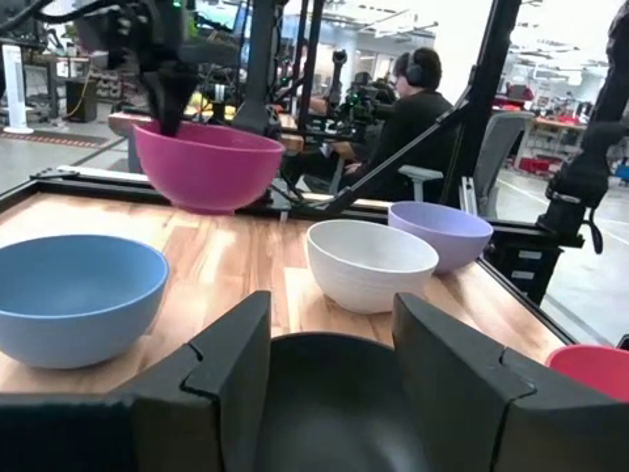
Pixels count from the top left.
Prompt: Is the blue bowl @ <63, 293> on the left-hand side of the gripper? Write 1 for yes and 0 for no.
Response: 1

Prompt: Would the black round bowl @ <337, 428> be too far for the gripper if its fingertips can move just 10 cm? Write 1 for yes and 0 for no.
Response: 1

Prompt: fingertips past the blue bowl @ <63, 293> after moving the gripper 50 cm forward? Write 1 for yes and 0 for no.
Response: 1

